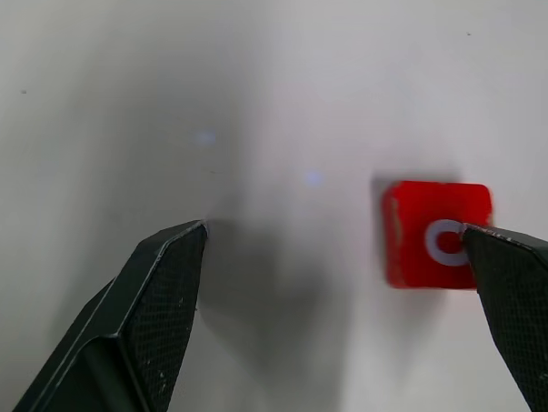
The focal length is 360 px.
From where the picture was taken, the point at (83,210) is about 11.2 cm away.
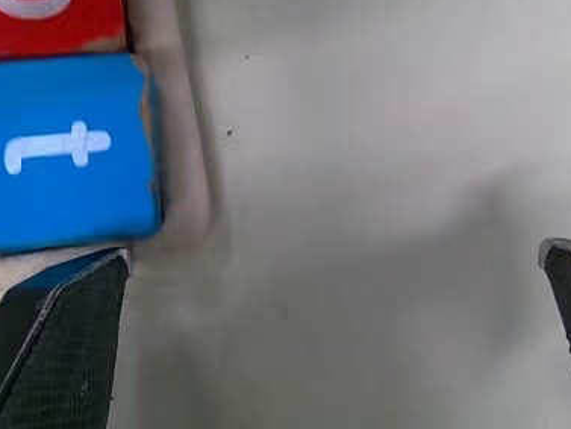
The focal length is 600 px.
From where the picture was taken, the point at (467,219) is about 14.8 cm away.
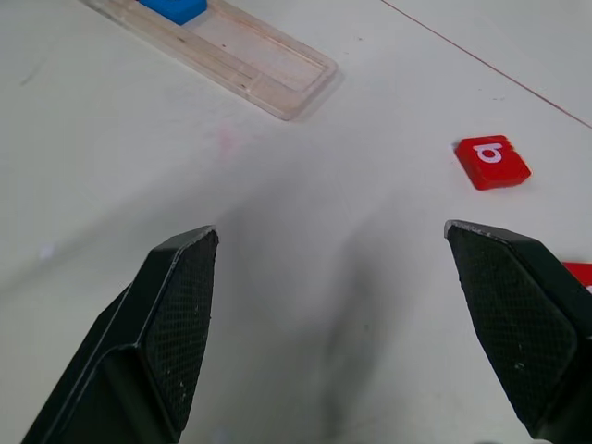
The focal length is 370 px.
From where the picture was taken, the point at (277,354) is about 12.8 cm away.
